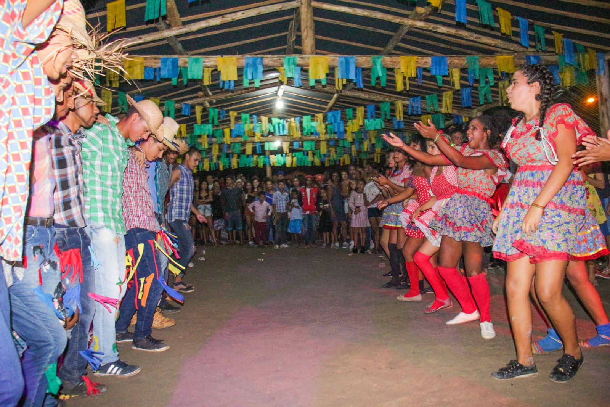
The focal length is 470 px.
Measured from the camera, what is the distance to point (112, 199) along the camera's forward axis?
2.95 m

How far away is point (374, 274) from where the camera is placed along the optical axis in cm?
689

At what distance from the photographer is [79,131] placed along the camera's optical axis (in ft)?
9.32

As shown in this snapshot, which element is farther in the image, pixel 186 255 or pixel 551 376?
pixel 186 255

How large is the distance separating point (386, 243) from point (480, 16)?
359 centimetres

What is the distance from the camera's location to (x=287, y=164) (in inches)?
752

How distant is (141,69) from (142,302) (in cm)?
538

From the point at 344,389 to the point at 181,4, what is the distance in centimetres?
648

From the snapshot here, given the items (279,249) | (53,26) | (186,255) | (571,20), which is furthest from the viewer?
(279,249)

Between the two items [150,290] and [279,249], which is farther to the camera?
[279,249]

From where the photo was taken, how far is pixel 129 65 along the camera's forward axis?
768cm

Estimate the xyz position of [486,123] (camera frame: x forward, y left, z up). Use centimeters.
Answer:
(387, -150, 66)

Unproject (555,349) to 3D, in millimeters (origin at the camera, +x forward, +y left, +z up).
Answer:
(3180, -1705, -992)

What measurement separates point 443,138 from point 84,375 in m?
2.83

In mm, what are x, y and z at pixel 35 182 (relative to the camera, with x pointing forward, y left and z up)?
(2111, 1218, 93)

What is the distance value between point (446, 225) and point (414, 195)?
1.27m

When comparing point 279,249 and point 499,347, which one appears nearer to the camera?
point 499,347

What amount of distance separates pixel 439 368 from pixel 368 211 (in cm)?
705

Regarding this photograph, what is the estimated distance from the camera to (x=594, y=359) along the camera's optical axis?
2982mm

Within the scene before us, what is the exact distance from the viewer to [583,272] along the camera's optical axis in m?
3.03

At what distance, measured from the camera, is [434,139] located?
3.44m

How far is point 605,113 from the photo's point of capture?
805 centimetres

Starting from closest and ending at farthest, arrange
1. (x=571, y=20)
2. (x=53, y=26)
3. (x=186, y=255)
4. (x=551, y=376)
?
(x=53, y=26) → (x=551, y=376) → (x=186, y=255) → (x=571, y=20)
